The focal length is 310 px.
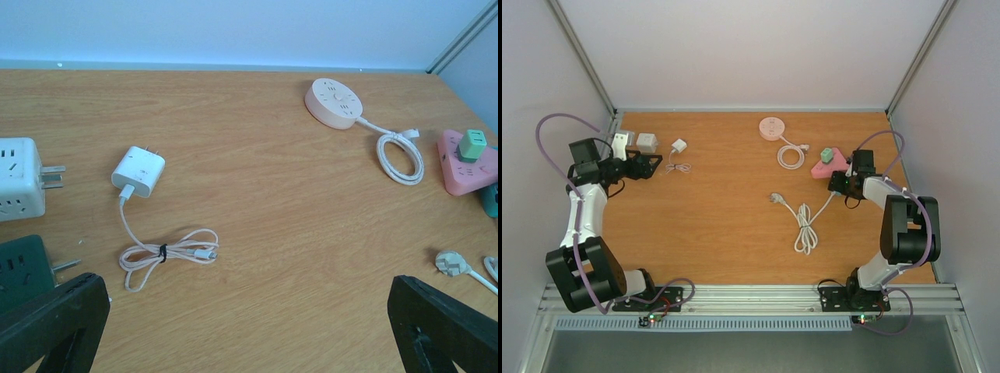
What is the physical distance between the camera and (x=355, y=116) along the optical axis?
516mm

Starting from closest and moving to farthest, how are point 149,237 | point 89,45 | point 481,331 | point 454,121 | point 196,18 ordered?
point 481,331
point 149,237
point 89,45
point 196,18
point 454,121

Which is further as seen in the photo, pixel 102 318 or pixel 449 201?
pixel 449 201

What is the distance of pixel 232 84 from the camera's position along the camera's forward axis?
0.50 metres

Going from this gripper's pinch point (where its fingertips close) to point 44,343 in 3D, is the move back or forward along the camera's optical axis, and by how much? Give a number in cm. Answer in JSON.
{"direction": "back", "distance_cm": 2.7}

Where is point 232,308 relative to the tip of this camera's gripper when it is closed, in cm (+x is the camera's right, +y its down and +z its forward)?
(-1.5, 8.8, 20.4)

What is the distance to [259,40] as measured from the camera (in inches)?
21.10

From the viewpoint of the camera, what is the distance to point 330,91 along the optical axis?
0.54 m

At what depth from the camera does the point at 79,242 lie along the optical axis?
28.5 cm

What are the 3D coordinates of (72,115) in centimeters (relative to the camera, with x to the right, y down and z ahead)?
(-20.8, -8.1, 36.1)

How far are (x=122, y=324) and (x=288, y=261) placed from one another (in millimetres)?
182

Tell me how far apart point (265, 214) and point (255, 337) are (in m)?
0.14

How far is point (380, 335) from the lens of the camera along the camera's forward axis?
0.34 m

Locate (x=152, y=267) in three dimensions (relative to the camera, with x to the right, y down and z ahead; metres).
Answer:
(-0.086, 0.077, 0.279)

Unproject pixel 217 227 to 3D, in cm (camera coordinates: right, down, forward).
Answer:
(-3.3, 4.9, 34.3)

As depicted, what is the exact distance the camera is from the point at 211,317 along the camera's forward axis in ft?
0.94

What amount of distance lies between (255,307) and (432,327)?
0.25m

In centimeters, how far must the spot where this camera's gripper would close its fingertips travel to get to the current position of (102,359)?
21.5

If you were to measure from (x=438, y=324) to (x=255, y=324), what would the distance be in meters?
0.25

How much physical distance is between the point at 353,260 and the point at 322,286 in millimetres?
62

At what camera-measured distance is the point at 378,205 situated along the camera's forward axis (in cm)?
45.5

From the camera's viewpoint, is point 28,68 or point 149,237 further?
point 28,68

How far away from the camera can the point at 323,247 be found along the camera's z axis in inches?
14.84

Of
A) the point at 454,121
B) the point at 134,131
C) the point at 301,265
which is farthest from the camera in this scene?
the point at 454,121

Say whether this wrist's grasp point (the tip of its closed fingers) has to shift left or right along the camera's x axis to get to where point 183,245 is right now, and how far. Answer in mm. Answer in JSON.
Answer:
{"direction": "left", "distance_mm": 60}

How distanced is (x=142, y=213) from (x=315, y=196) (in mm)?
227

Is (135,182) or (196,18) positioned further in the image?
(196,18)
